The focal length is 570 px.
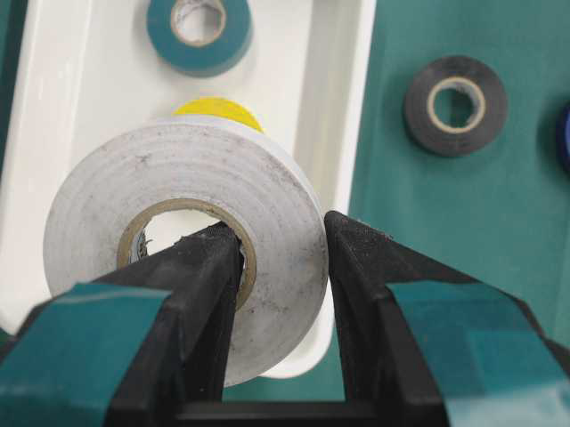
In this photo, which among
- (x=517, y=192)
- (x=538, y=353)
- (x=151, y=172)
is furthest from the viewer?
(x=517, y=192)

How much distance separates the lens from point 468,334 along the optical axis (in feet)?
0.272

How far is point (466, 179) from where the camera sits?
394 millimetres

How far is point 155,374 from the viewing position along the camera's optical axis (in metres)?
0.073

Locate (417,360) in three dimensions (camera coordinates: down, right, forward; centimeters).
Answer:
(2.0, 1.9, 7.6)

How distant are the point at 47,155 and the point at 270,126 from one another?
0.157 metres

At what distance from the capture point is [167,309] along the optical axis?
9.2 centimetres

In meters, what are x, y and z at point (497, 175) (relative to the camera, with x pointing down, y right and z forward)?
(-0.024, 0.153, 0.393)

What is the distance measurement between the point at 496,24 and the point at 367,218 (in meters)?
0.163

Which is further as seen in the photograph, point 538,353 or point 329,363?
point 329,363

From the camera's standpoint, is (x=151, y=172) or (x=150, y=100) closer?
(x=151, y=172)

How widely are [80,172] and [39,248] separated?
284mm

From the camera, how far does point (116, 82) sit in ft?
1.336

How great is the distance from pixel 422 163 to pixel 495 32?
4.14 inches

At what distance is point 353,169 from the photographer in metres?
0.399

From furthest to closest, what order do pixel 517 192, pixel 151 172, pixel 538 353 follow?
pixel 517 192 > pixel 151 172 > pixel 538 353

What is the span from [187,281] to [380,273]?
0.037m

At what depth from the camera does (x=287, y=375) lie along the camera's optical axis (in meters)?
0.356

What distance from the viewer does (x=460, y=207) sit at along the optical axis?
15.52 inches

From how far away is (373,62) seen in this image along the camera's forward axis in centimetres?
39.9

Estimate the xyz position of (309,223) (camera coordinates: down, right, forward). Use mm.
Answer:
(4, 8, 146)

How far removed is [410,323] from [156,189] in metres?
0.075

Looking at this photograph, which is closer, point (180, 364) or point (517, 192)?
point (180, 364)
